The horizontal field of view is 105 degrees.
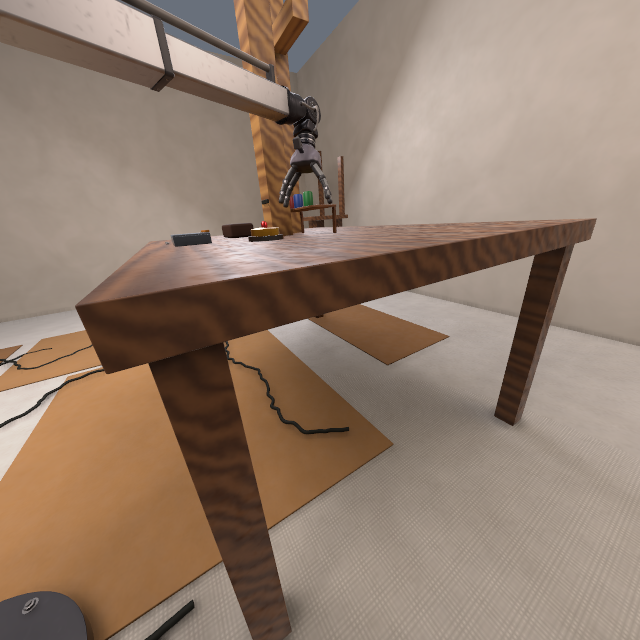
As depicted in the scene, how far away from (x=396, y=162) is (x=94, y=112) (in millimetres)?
3263

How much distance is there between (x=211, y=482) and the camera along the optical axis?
30.9 cm

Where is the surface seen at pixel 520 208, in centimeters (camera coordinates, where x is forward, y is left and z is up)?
(175.7, -143.5, 79.8)

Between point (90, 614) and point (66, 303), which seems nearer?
point (90, 614)

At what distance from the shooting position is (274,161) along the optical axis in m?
0.880

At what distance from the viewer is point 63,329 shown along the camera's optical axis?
2374mm

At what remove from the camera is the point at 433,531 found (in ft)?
2.199

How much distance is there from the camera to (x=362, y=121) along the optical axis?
9.022 feet

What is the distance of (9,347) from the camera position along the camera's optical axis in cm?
203.0

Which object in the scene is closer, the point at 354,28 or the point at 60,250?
the point at 354,28

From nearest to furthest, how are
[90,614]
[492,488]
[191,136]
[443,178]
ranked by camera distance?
[90,614] → [492,488] → [443,178] → [191,136]

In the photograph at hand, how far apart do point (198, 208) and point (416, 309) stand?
313.5cm

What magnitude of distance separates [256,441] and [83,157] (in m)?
3.670

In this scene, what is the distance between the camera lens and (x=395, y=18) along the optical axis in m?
2.169

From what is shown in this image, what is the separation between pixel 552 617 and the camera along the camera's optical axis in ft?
1.696

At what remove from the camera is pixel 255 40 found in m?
0.754

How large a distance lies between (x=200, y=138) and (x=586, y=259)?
410.1 centimetres

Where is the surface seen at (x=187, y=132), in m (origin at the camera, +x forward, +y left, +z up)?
(3.082, 1.663, 2.354)

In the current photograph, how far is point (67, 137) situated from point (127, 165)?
50.9 centimetres

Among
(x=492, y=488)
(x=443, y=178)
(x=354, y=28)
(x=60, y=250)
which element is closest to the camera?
(x=492, y=488)

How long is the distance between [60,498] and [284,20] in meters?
1.768

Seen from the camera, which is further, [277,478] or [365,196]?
[365,196]

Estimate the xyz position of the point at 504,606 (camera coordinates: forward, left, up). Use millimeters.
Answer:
(536, -402, -625)
